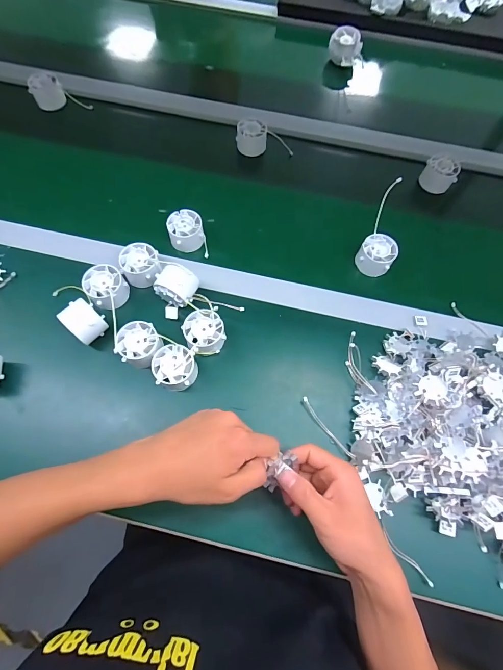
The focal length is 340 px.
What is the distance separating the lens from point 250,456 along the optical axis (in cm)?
29.7

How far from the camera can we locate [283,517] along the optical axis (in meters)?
0.359

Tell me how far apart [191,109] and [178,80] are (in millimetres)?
865

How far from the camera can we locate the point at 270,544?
355mm

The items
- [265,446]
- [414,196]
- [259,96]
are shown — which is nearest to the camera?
[265,446]

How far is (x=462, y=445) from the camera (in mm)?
365

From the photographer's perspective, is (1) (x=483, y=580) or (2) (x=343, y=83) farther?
(2) (x=343, y=83)

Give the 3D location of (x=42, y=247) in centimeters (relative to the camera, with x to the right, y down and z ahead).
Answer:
(-30.6, -12.9, 49.9)

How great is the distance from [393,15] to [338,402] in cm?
82.8

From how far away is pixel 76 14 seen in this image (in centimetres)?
124.5

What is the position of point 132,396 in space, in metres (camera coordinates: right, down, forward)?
(-0.147, 0.076, 0.424)

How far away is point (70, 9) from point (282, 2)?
98.1cm

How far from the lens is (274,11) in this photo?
28.85 inches

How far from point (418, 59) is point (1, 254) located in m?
0.917

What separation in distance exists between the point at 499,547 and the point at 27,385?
57.7cm

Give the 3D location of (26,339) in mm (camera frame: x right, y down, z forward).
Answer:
(-295, 6, 447)

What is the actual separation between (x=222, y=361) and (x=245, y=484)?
186mm

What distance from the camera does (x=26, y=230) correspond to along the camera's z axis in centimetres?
51.1

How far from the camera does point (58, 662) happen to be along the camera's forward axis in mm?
209

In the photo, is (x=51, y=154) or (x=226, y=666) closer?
(x=226, y=666)

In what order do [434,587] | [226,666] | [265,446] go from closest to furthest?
[226,666] → [265,446] → [434,587]

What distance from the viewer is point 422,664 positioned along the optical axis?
0.973 feet

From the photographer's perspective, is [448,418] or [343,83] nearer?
[448,418]
